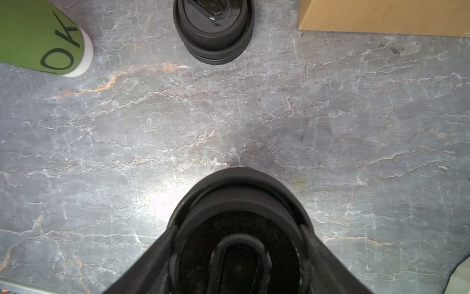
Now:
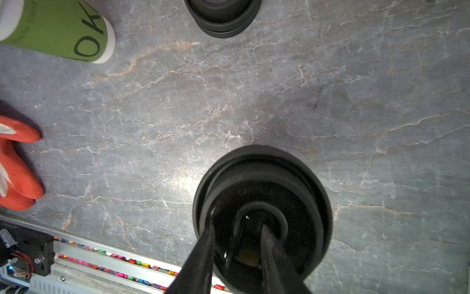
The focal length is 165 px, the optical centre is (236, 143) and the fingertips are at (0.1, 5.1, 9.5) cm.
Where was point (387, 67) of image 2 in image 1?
[364, 105]
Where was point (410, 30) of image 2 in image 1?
[381, 75]
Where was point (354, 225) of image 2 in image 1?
[340, 257]
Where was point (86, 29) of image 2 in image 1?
[59, 41]
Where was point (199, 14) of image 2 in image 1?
[189, 40]
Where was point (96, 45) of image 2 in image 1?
[69, 59]
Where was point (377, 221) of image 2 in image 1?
[360, 252]
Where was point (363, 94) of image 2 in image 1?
[345, 128]
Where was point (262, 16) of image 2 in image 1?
[252, 49]
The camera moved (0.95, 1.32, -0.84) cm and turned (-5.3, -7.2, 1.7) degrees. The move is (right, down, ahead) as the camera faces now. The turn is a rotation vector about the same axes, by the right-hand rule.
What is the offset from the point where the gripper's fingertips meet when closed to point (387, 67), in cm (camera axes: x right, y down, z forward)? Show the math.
Match in image 1: (364, 105)
Lens distortion: small
Corrected for the turn = (364, 105) rotated by (5.3, 7.2, -1.7) degrees = (404, 78)
Parallax in x = 404 - 387 = 17 px
Pixels from centre = 404 - 236 = 168 px
Depth = (focal length · move right - pixels from centre · move ahead) / parallax = (165 · 0.95 - 168 · (-0.84)) / 17 = (156.75 - (-141.12)) / 17 = 297.87 / 17 = 17.5 cm
Right of the camera ≈ 16.1 cm
Down from the camera ≈ -7.5 cm
Offset = (right, down, depth) - fingertips = (16.1, -7.5, 17.5) - (0.1, 5.1, 9.5) = (16.0, -12.6, 8.0) cm
Would the fingertips close on that exact spot? no
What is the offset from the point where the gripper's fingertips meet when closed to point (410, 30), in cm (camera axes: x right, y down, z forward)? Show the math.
Match in image 1: (381, 75)
Lens distortion: small
Corrected for the turn = (381, 75) rotated by (5.3, 7.2, -1.7) degrees = (429, 40)
Parallax in x = 429 - 410 = 19 px
Pixels from centre = 429 - 236 = 193 px
Depth = (focal length · move right - pixels from centre · move ahead) / parallax = (165 · 0.95 - 193 · (-0.84)) / 19 = (156.75 - (-162.12)) / 19 = 318.87 / 19 = 16.8 cm
Right of the camera ≈ 17.8 cm
Down from the camera ≈ -10.7 cm
Offset = (right, down, depth) - fingertips = (17.8, -10.7, 16.8) - (0.1, 5.1, 9.5) = (17.7, -15.8, 7.3) cm
Would the fingertips close on that exact spot? no
